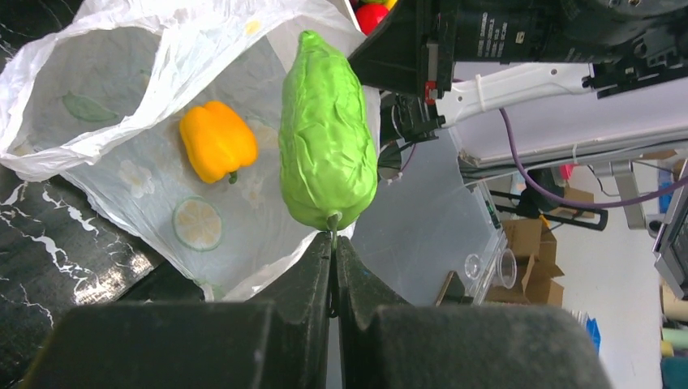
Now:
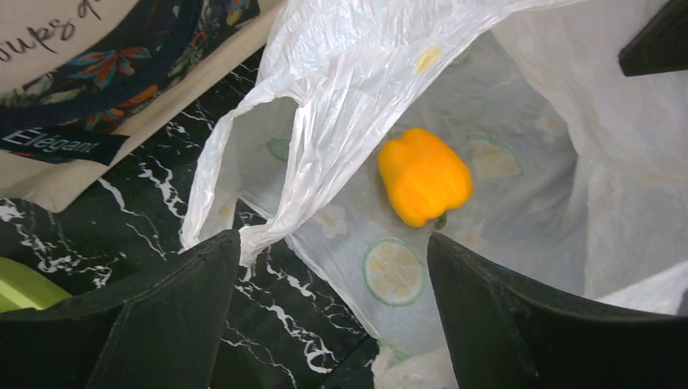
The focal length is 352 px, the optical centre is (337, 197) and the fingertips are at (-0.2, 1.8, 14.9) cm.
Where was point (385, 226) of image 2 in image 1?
[189, 186]
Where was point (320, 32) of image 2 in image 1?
out of view
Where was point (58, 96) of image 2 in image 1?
out of view
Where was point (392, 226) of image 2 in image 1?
[193, 185]
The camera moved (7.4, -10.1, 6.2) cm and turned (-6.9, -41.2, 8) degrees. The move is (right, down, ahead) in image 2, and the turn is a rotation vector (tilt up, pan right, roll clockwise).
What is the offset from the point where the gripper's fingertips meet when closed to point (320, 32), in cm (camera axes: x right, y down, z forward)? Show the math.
Same point in image 1: out of view, so can't triangulate
Estimated depth ≈ 16.6 cm
Right of the camera = (x − centre x) × depth / focal length = (320 − 337) × 16.6 / 352 = -0.8 cm
Down from the camera = (y − centre y) × depth / focal length = (32 − 197) × 16.6 / 352 = -7.8 cm
Offset = (right, down, depth) − fingertips = (-0.8, -7.8, 16.6) − (-0.2, 1.8, 14.9) = (-0.6, -9.6, 1.7) cm
Between the fingers? no
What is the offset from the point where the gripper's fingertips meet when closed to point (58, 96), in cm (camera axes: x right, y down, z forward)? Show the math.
Same point in image 1: out of view, so can't triangulate
Estimated depth ≈ 22.6 cm
Right of the camera ≈ -18.2 cm
Down from the camera ≈ -6.6 cm
Offset = (right, down, depth) − fingertips = (-18.2, -6.6, 22.6) − (-0.2, 1.8, 14.9) = (-18.0, -8.4, 7.7) cm
Between the fingers? no
